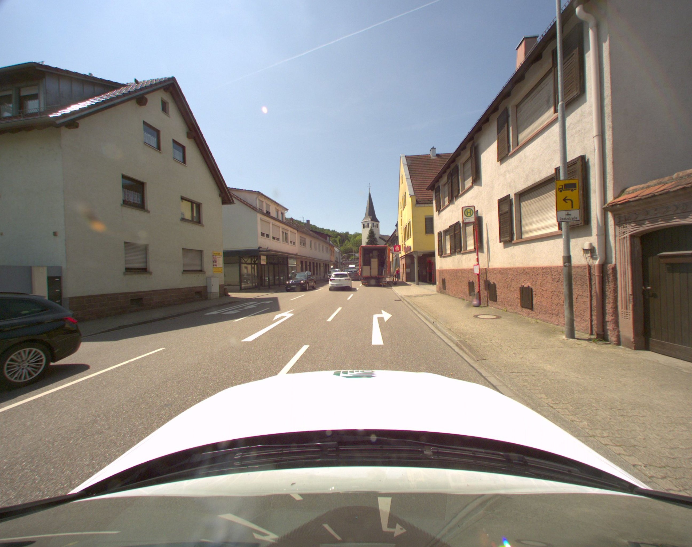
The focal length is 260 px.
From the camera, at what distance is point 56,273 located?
9.02 metres

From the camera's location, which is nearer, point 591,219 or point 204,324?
point 591,219

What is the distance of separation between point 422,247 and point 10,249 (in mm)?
23582

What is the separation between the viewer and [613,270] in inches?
185

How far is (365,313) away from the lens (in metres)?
9.43

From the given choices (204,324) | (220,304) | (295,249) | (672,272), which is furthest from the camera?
(295,249)

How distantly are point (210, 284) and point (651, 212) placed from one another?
1827 centimetres

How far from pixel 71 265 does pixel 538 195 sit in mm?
15345

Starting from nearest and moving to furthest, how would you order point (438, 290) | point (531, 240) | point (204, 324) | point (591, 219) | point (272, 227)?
point (591, 219) → point (531, 240) → point (204, 324) → point (438, 290) → point (272, 227)

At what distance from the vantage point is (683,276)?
12.7 feet

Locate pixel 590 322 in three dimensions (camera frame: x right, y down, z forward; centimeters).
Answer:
(479, 99, 517)

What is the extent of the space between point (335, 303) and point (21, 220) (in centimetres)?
1205

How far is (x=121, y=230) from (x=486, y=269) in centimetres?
1501

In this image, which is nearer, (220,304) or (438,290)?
(220,304)

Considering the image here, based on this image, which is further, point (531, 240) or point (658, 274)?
point (531, 240)

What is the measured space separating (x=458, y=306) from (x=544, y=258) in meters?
3.66

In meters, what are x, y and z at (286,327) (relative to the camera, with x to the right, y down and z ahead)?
(-1.80, 1.53, 7.18)

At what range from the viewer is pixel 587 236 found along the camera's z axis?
17.2 ft

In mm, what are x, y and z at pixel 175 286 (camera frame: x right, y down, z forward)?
(-9425, 765, 13949)

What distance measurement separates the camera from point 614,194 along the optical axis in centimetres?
469

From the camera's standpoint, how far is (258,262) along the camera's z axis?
23.4 metres

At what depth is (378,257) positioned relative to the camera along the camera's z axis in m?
29.6

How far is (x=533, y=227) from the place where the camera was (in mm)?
7142
